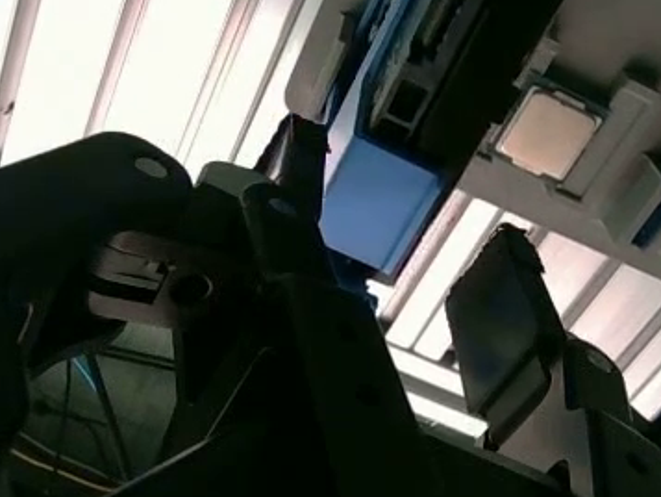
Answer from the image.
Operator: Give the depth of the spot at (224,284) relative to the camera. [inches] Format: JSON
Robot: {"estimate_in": 4.1}
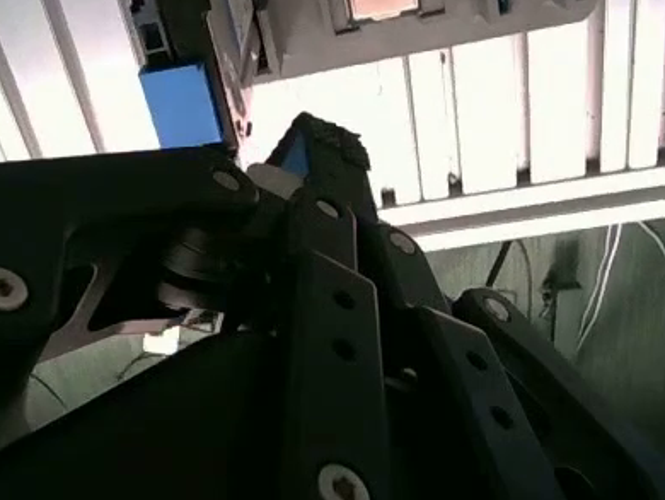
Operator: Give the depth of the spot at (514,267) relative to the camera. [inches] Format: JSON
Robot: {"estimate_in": 57.8}
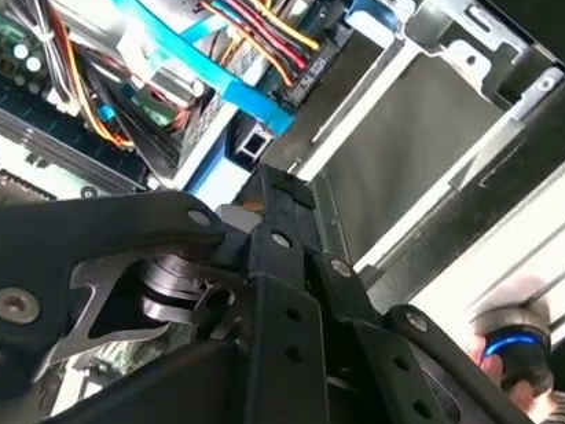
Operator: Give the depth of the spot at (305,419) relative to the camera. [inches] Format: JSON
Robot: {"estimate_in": 2.8}
